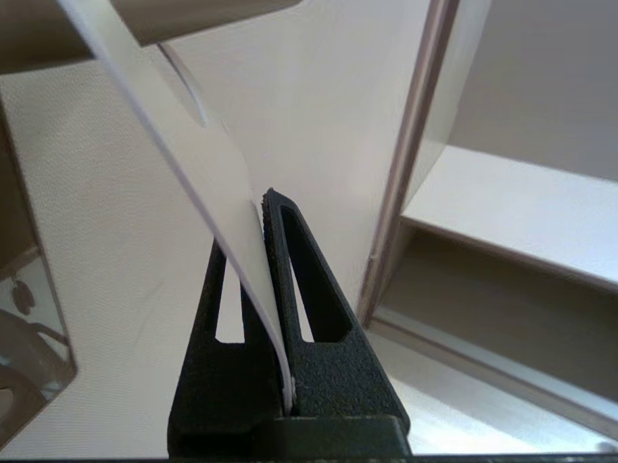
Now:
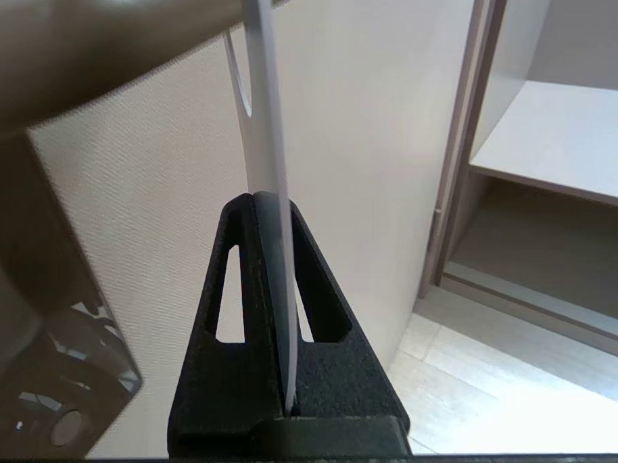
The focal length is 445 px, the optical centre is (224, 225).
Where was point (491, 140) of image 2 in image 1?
[419, 195]
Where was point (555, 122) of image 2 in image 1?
[472, 183]
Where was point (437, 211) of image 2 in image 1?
[372, 257]
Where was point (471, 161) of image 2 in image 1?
[403, 212]
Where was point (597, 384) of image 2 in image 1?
[507, 425]
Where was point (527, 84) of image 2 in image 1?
[447, 149]
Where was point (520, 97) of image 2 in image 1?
[443, 160]
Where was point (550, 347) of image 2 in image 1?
[467, 391]
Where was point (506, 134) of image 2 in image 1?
[433, 191]
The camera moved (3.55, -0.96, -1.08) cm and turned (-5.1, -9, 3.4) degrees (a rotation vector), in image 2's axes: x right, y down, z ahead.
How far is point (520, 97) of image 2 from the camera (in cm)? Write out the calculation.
Match in image 1: (443, 160)
Lens distortion: small
With the camera's turn undone = (443, 160) rotated by (5.1, 9, -3.4) degrees = (537, 94)
Parallax in x = 537 - 520 = 17 px
Pixels from centre = 537 - 224 = 313 px
Depth = (focal length · move right - pixels from centre · move ahead) / parallax = (445 · 3.55 - 313 · (-1.08)) / 17 = (1579.75 - (-338.04)) / 17 = 1917.79 / 17 = 112.8 cm
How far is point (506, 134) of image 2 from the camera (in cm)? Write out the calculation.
Match in image 1: (433, 191)
Lens distortion: small
With the camera's turn undone = (433, 191) rotated by (5.1, 9, -3.4) degrees = (525, 130)
Parallax in x = 525 - 506 = 19 px
Pixels from centre = 525 - 224 = 301 px
Depth = (focal length · move right - pixels from centre · move ahead) / parallax = (445 · 3.55 - 301 · (-1.08)) / 19 = (1579.75 - (-325.08)) / 19 = 1904.83 / 19 = 100.3 cm
